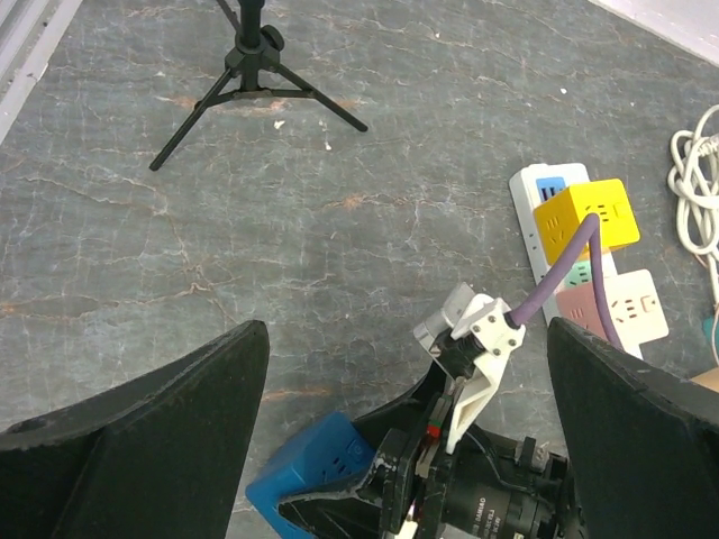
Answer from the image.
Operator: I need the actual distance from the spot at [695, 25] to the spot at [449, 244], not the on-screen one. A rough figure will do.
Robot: About 48 centimeters apart.
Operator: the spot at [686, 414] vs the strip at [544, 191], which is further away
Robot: The strip at [544, 191] lies farther out.
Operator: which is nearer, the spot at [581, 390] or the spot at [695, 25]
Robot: The spot at [581, 390] is closer.
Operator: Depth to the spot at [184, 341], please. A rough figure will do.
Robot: Somewhere near 39 centimeters.
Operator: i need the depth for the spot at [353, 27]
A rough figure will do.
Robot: Maybe 49 centimeters.
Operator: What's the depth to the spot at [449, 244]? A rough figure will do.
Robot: 45 centimeters or so.
